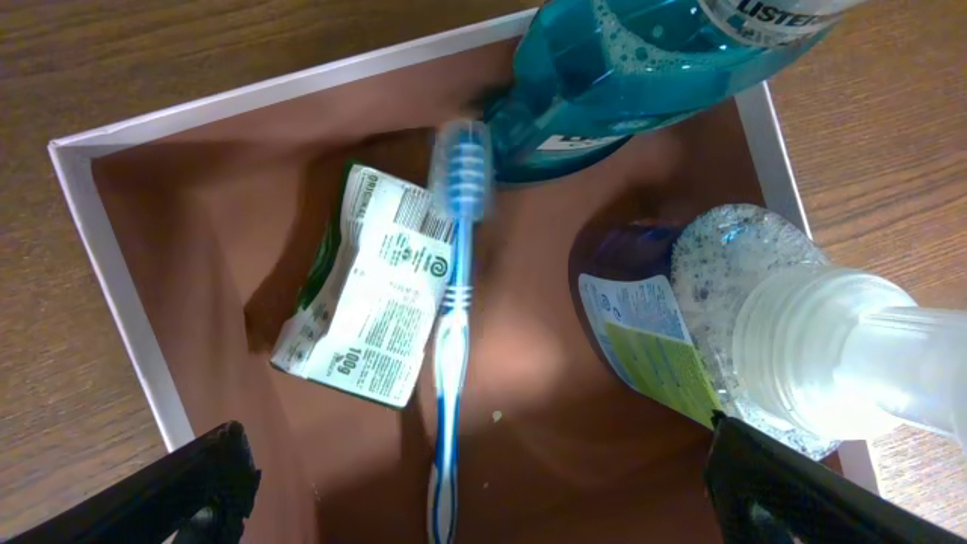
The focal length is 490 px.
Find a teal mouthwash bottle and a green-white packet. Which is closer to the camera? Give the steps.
Teal mouthwash bottle: pixel (650, 76), depth: about 10.1 cm
Green-white packet: pixel (370, 287), depth: about 18.8 cm
Depths: 10.1 < 18.8
Closer: teal mouthwash bottle
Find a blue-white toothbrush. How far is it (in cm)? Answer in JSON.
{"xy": [452, 333], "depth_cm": 19.9}
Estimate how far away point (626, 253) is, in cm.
18.3
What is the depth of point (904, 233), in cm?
26.9
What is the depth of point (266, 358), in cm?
21.1
